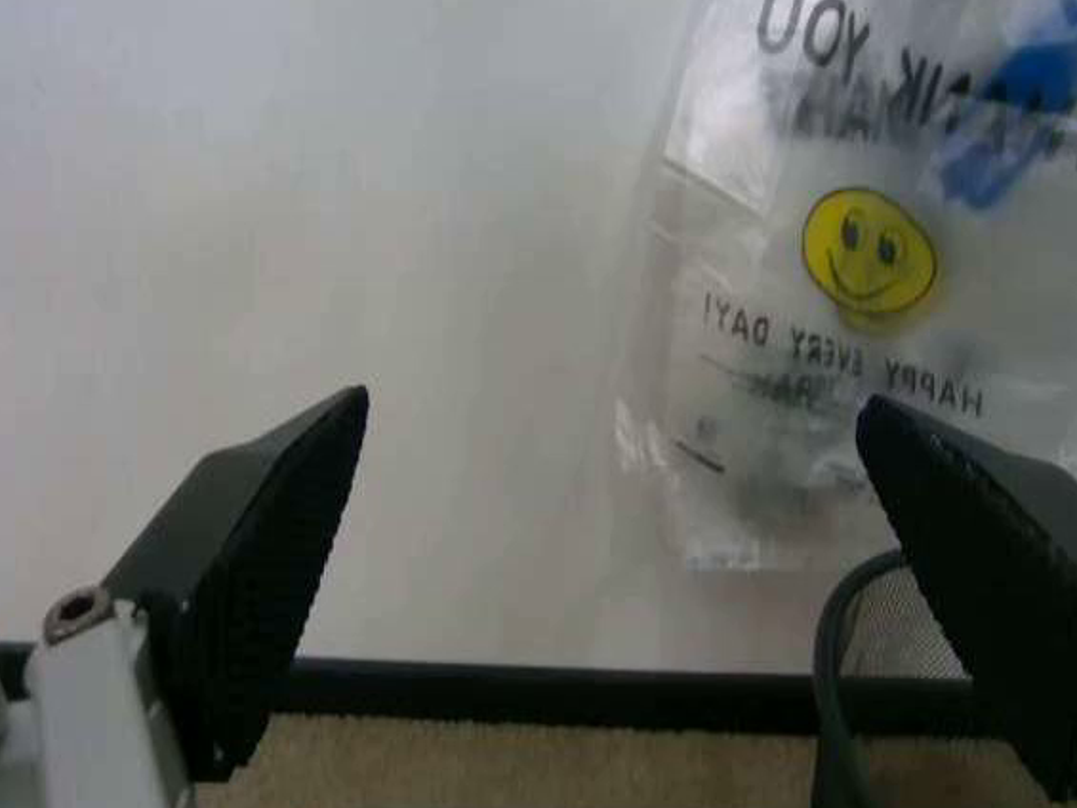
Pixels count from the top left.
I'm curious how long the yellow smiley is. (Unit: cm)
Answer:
9.8
